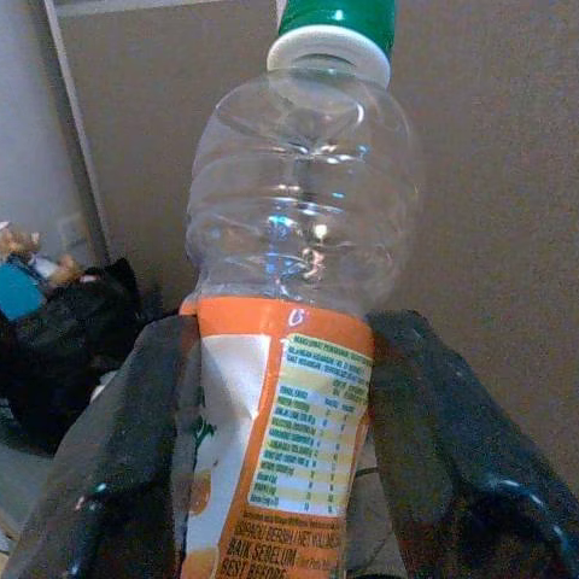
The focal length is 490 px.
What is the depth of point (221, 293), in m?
0.095
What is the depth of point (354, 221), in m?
0.093
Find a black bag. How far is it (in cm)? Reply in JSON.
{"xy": [35, 367], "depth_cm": 92.1}
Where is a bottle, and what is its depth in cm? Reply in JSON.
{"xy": [303, 210], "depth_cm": 9.2}
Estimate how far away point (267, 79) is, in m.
0.097
